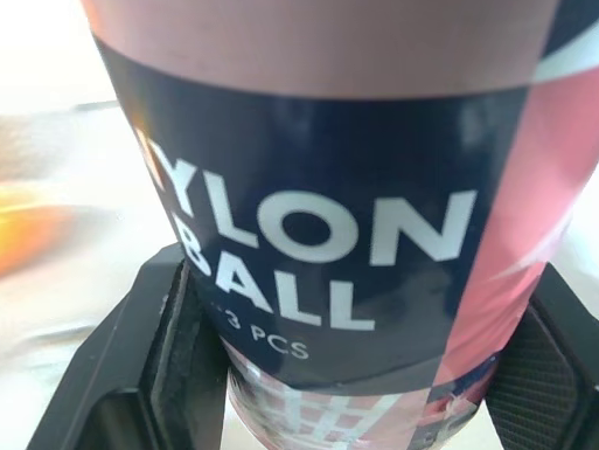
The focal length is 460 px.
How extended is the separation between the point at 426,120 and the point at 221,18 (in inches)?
0.82

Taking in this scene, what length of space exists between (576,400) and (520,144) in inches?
1.38

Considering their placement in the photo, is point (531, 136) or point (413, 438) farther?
point (413, 438)

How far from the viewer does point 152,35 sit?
0.044 meters

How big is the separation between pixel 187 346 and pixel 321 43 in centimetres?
4.3

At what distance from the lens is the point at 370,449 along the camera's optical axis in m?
0.073

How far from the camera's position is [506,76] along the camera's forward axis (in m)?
0.041

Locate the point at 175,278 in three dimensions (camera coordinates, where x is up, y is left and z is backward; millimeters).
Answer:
(-8, 18, -68)

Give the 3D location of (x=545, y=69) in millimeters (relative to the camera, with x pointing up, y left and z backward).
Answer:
(14, -23, -41)

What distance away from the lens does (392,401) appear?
0.063 meters

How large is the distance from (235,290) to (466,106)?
0.034 metres

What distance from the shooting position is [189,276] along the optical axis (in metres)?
0.069

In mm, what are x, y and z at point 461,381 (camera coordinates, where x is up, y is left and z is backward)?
(-22, -23, -65)

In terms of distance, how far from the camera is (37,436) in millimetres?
55

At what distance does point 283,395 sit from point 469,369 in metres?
0.026

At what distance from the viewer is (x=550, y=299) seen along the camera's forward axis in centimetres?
6.6

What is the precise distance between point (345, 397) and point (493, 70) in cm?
4.5

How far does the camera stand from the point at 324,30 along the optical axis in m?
0.038

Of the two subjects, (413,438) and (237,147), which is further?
(413,438)

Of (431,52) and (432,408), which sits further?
(432,408)

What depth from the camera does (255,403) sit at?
0.074 metres
